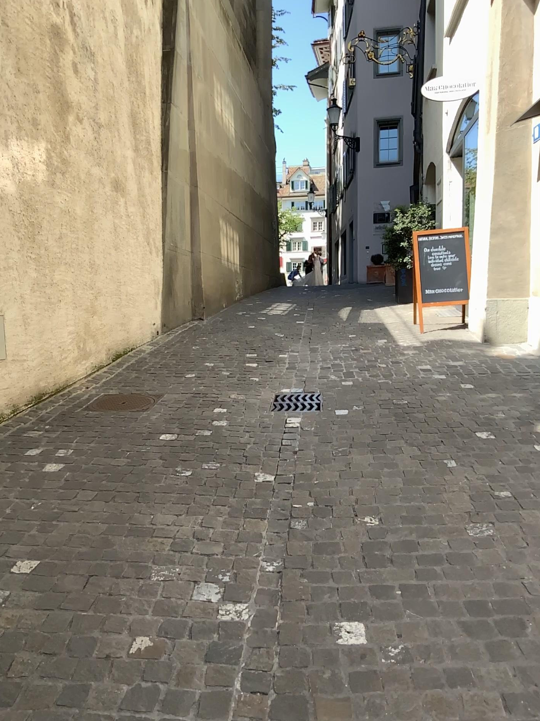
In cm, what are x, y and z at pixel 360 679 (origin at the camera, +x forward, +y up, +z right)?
(181, -94, 27)

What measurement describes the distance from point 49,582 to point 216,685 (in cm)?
84

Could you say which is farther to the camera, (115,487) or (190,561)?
(115,487)

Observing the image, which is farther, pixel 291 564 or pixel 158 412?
pixel 158 412

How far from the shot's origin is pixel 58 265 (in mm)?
4848

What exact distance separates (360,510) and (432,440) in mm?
1002

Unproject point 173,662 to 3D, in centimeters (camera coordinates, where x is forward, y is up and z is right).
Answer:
(189, -93, -30)

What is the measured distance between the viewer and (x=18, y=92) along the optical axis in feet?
14.4

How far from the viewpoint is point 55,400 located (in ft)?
15.4

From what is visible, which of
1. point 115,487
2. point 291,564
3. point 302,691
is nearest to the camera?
point 302,691

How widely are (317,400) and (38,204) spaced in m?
2.54

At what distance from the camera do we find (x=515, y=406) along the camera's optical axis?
419 centimetres

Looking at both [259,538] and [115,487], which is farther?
[115,487]

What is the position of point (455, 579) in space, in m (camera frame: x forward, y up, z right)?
(2.26, -0.80, 0.68)

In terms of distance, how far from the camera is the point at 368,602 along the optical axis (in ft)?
7.09

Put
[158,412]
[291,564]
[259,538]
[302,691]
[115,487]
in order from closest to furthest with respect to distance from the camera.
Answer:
[302,691] < [291,564] < [259,538] < [115,487] < [158,412]

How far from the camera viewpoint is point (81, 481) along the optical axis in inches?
126

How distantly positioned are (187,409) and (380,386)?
156cm

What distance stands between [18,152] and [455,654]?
4095mm

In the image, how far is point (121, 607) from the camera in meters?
2.15

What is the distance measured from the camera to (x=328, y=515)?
281 centimetres

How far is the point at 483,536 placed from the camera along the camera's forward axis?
254 centimetres

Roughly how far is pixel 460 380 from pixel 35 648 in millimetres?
3810
